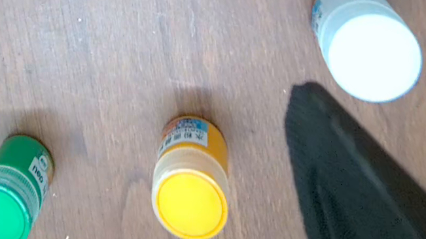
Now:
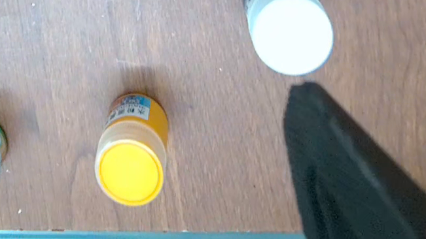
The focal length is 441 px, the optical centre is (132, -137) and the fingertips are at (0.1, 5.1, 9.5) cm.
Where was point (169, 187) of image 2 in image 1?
[230, 220]
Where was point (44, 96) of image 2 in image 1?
[92, 117]
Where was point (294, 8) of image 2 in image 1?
[377, 28]
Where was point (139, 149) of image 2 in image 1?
[201, 179]
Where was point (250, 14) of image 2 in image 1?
[323, 32]
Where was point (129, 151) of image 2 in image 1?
[189, 182]
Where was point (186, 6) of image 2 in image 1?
[246, 22]
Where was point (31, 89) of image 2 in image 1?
[78, 109]
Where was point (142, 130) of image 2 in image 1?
[203, 158]
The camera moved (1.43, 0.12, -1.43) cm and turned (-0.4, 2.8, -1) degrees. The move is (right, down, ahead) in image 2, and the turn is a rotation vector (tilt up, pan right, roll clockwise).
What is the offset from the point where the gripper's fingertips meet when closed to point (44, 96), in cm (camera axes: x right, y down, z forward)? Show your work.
Same point in image 1: (92, 117)
Lens distortion: small
Without the rotation = (92, 117) rotated by (0.4, -2.8, 1) degrees = (66, 113)
Shift in x = 66 − 44 = 22 px
Pixels from centre = 66 − 132 = -66 px
Depth = (focal length × move right − pixels from centre × move ahead) / shift = (441 × 1.43 − (-66) × (-1.43)) / 22 = (630.63 − 94.38) / 22 = 536.25 / 22 = 24.4 cm
Right of the camera ≈ -4.9 cm
Down from the camera ≈ 12.1 cm
From the fingertips = (right, down, depth) − fingertips = (-4.9, 12.1, 24.4) − (0.1, 5.1, 9.5) = (-5.0, 7.0, 14.9) cm
Between the fingers? no
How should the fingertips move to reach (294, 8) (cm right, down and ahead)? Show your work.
Same point in image 1: (377, 28)
Lens distortion: small
Without the rotation = (377, 28) rotated by (0.4, -2.8, 1) degrees = (346, 24)
Shift in x = 346 − 294 = 52 px
Pixels from centre = 346 − 132 = 214 px
Depth = (focal length × move right − pixels from centre × move ahead) / shift = (441 × 1.43 − 214 × (-1.43)) / 52 = (630.63 − (-306.02)) / 52 = 936.65 / 52 = 18.0 cm
Right of the camera ≈ 6.6 cm
Down from the camera ≈ 5.5 cm
From the fingertips = (right, down, depth) − fingertips = (6.6, 5.5, 18.0) − (0.1, 5.1, 9.5) = (6.5, 0.4, 8.5) cm
Between the fingers? no
